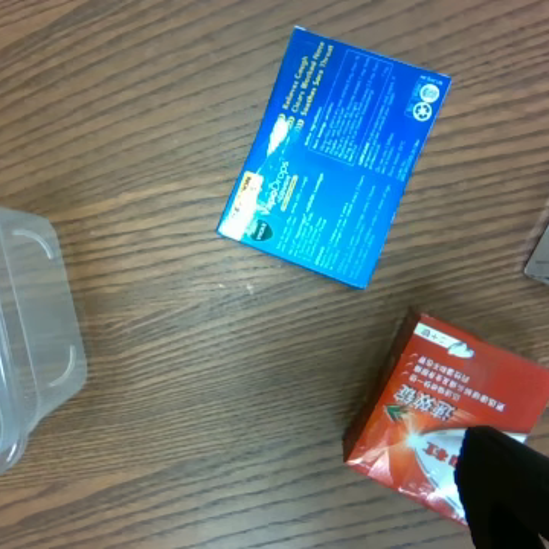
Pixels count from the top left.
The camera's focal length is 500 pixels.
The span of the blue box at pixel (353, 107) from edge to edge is 7.7 cm.
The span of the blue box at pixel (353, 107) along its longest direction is 11.0 cm.
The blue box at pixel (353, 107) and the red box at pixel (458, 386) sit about 14.6 cm from each other.
